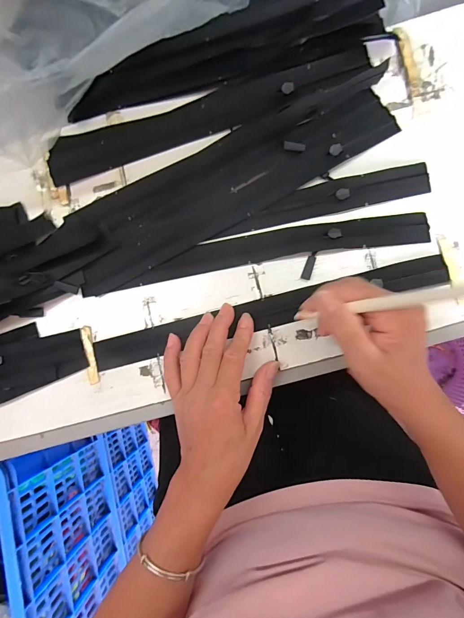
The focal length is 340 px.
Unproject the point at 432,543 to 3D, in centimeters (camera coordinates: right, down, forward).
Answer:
(18.9, 22.2, 32.0)

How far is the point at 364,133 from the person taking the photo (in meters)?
0.34

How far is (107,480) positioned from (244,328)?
0.65m

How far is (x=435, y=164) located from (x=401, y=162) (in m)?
0.03

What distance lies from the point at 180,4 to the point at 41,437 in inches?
15.46

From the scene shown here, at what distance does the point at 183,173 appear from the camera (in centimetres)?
35.3

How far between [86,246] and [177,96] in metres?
0.19

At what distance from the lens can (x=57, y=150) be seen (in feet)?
1.17

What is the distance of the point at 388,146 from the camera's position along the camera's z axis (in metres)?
0.34

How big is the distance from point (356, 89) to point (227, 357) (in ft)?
0.98

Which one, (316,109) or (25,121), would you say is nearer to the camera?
(25,121)

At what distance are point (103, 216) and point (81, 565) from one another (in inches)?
25.66

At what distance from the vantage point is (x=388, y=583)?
25.6 cm

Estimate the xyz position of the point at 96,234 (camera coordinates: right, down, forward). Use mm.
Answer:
(-137, -75, 342)

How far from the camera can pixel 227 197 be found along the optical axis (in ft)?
1.14

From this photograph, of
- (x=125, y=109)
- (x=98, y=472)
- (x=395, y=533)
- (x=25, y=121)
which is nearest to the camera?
(x=25, y=121)

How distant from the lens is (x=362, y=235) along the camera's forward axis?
335 millimetres

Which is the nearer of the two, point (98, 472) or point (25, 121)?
point (25, 121)

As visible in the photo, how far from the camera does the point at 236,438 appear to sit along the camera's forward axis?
0.951 ft

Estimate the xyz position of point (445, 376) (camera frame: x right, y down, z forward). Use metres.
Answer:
(0.621, 0.195, 0.984)

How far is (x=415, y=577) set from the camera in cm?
26.5

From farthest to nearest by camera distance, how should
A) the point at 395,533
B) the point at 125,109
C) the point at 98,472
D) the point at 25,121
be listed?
1. the point at 98,472
2. the point at 125,109
3. the point at 395,533
4. the point at 25,121

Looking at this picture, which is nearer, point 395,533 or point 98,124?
point 395,533
